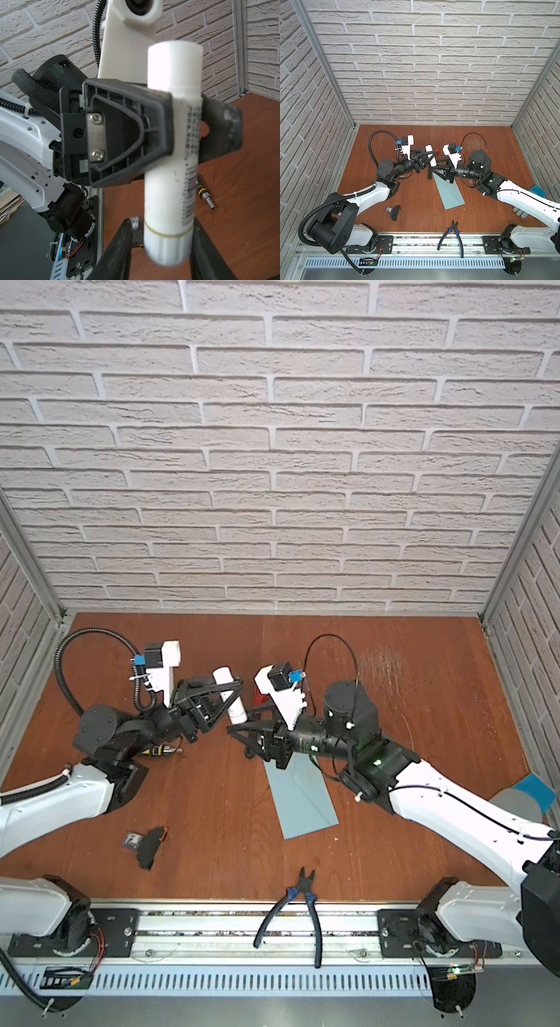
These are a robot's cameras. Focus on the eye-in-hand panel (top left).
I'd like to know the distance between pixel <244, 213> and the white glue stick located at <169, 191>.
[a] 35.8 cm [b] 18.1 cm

a

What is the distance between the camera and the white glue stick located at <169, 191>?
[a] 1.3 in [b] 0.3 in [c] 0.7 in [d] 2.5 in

d

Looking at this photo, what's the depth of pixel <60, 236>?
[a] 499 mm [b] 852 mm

a

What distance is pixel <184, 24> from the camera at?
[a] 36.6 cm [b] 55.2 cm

b

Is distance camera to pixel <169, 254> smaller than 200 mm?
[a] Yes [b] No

a

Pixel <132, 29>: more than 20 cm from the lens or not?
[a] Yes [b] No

b

